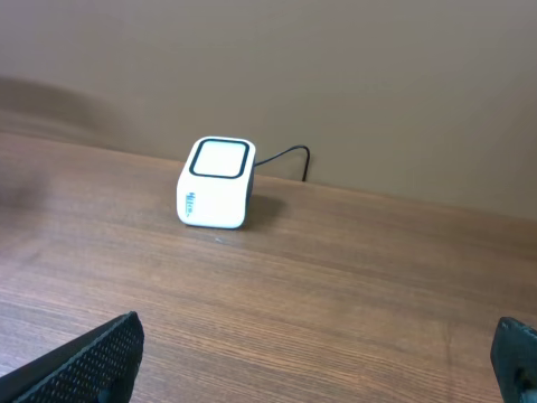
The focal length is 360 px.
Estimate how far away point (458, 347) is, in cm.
33.4
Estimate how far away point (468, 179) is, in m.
0.59
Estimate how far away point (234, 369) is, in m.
0.29
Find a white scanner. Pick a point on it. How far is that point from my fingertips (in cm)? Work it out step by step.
Where the fingertips would meet: at (316, 333), depth ≈ 9.5 cm
White scanner: at (215, 184), depth ≈ 46.5 cm
Forward = object depth − fingertip depth = 46.5 − 9.5 = 37.0 cm
Right of the fingertips ≈ -13.1 cm
Down from the fingertips ≈ -5.5 cm
Total distance = √(forward² + right² + down²) = √(37.0² + (-13.1)² + (-5.5)²) = 39.6 cm
